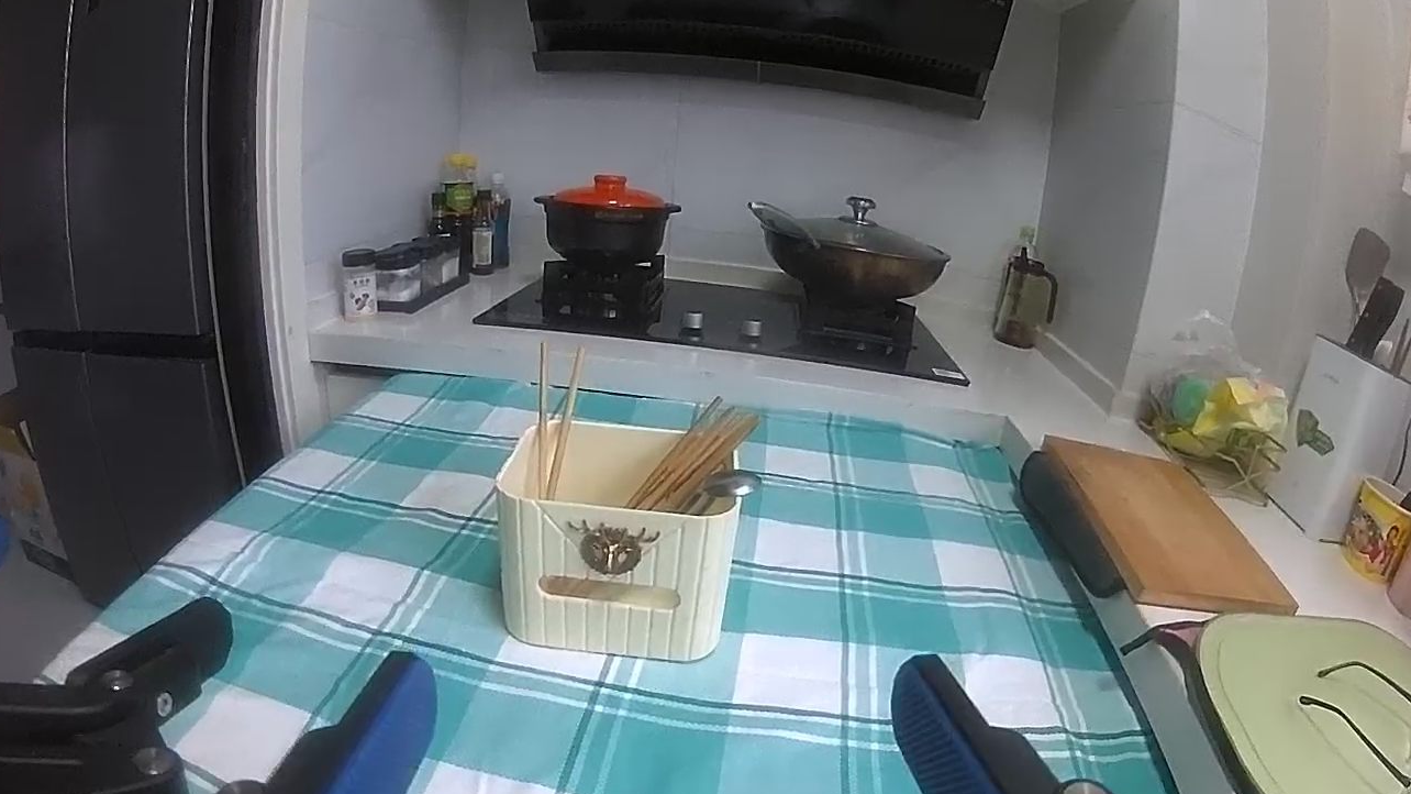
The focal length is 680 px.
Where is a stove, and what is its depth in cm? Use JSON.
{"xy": [639, 302], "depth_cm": 110.1}
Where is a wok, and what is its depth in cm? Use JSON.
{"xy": [852, 263], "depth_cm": 94.9}
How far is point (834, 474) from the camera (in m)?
0.75
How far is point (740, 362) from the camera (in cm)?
90.6
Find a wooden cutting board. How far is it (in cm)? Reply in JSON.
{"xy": [1176, 551], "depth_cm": 49.0}
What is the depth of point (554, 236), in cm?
108.5
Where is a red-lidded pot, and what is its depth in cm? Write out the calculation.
Location: (608, 223)
Opposite edges: (546, 220), (666, 220)
Size in pixels = 666 − 546 = 120 px
Real size ≈ 20.0 cm
Depth = focal length × real size / size in pixels = 680 × 20.0 / 120 = 113.3 cm
